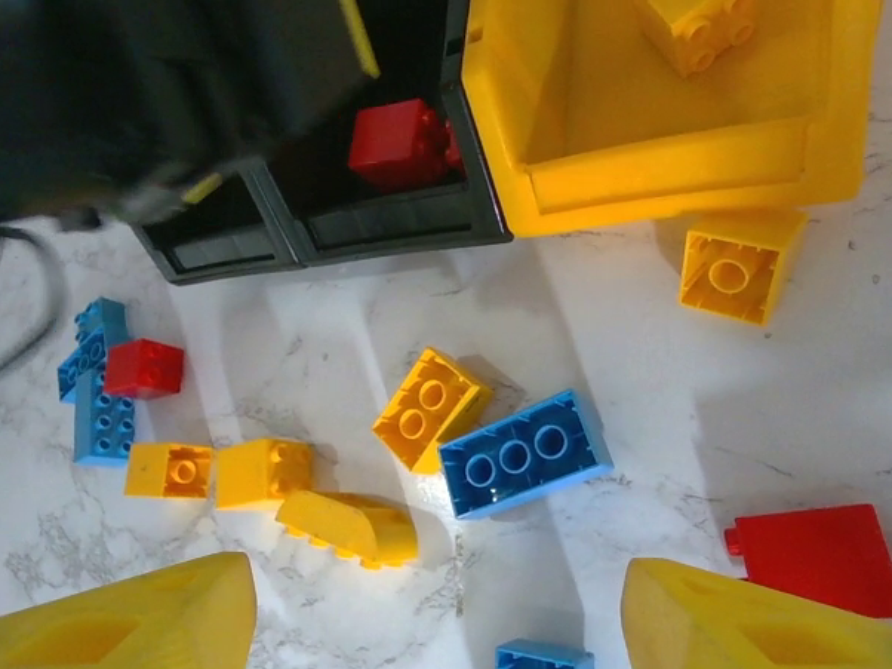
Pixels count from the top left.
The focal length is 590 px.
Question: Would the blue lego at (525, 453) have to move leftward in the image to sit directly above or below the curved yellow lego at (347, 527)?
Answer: Yes

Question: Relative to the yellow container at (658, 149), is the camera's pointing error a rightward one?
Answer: No

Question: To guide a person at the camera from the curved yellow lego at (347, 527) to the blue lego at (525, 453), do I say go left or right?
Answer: Right

